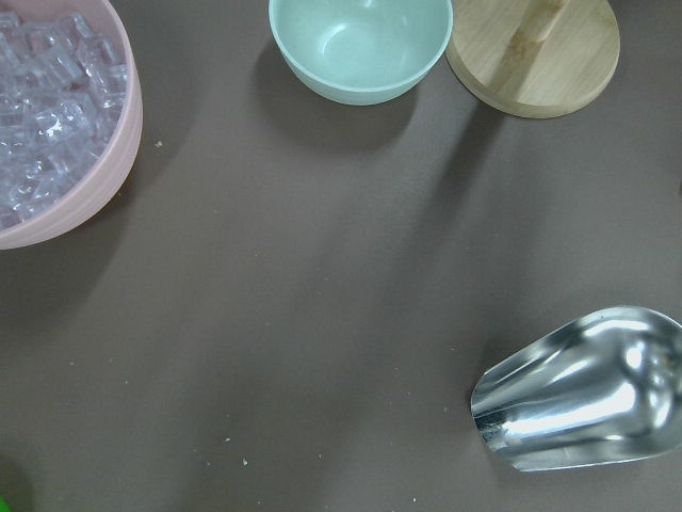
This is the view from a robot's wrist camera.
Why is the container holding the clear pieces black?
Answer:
It isn't black; the container holding the clear pieces is pale pink.
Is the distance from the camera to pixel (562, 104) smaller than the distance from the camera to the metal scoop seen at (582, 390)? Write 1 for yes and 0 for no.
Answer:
0
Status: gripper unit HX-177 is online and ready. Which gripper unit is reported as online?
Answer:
Unit HX-177
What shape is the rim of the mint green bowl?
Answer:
The rim of the bowl is round.
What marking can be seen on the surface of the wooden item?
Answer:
It has a visible wood grain on its surface.
